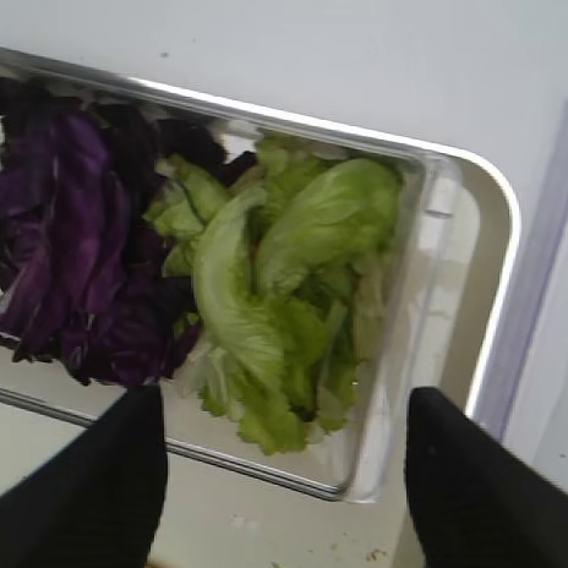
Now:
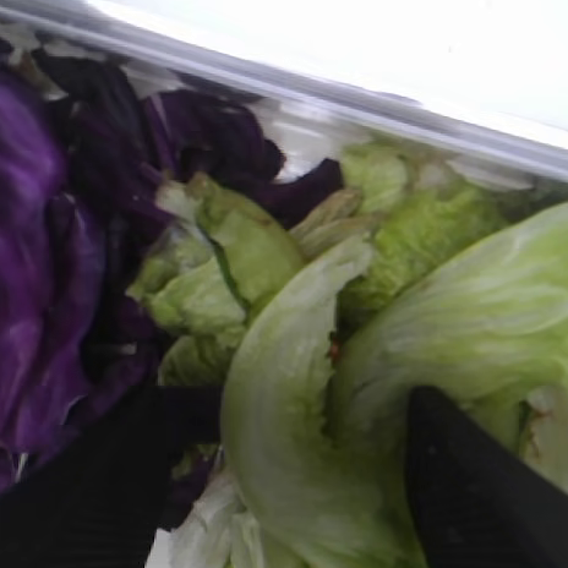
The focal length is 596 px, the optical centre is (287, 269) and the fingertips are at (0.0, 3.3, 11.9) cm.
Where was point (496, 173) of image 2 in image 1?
[327, 150]
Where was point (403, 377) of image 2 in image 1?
[283, 255]
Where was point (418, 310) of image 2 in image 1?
[287, 218]
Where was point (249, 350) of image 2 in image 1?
[204, 243]
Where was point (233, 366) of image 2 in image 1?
[197, 254]
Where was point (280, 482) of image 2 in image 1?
[225, 314]
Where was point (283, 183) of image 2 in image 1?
[224, 164]
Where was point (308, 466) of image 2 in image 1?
[240, 306]
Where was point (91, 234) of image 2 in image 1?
[124, 193]
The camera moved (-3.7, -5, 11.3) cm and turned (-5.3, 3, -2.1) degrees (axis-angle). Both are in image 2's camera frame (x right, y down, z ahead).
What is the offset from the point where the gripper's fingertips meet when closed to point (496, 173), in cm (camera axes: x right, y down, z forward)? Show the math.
In image 1: (327, 150)
Lens distortion: small
With the camera's turn undone = (327, 150) rotated by (5.3, -3, 2.1) degrees = (302, 93)
Parallax in x = 302 - 496 = -194 px
Pixels from centre = 302 - 287 = 15 px
Depth = (focal length * move right - pixels from centre * move ahead) / parallax = (596 * (-3.7) - 15 * 11.3) / (-194) = (-2205.2 - 169.5) / (-194) = -2374.7 / (-194) = 12.2 cm
Right of the camera = (x - centre x) * depth / focal length = (496 - 287) * 12.2 / 596 = 4.3 cm
Down from the camera = (y - centre y) * depth / focal length = (173 - 269) * 12.2 / 596 = -2.0 cm
Offset = (right, down, depth) - fingertips = (4.3, -2.0, 12.2) - (0.0, 3.3, 11.9) = (4.3, -5.3, 0.3) cm
Between the fingers? no
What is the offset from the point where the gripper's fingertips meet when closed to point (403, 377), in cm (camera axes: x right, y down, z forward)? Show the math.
In image 1: (283, 255)
Lens distortion: small
With the camera's turn undone = (283, 255) rotated by (5.3, -3, 2.1) degrees = (253, 199)
Parallax in y = 199 - 377 = -178 px
Pixels from centre = 199 - 269 = -70 px
Depth = (focal length * move down - pixels from centre * move ahead) / parallax = (596 * (-5) - (-70) * 11.3) / (-178) = (-2980 - (-791)) / (-178) = -2189 / (-178) = 12.3 cm
Right of the camera = (x - centre x) * depth / focal length = (403 - 287) * 12.3 / 596 = 2.4 cm
Down from the camera = (y - centre y) * depth / focal length = (377 - 269) * 12.3 / 596 = 2.2 cm
Offset = (right, down, depth) - fingertips = (2.4, 2.2, 12.3) - (0.0, 3.3, 11.9) = (2.4, -1.1, 0.4) cm
Between the fingers? maybe
